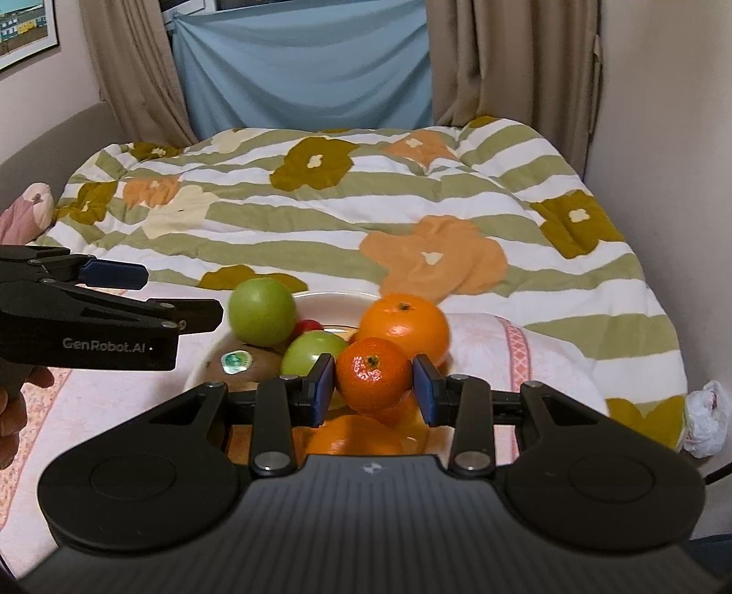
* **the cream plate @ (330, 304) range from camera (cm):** 28.4
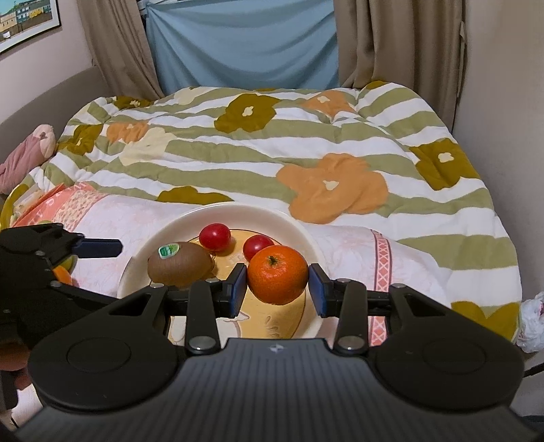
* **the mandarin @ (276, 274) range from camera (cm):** 12.7
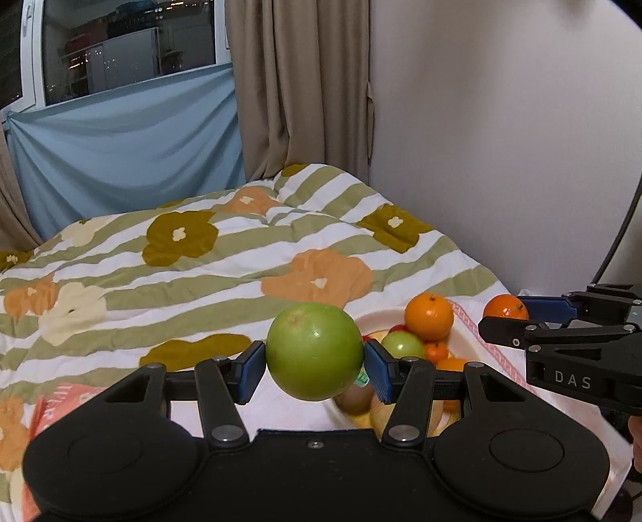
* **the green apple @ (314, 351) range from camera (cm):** 13.0
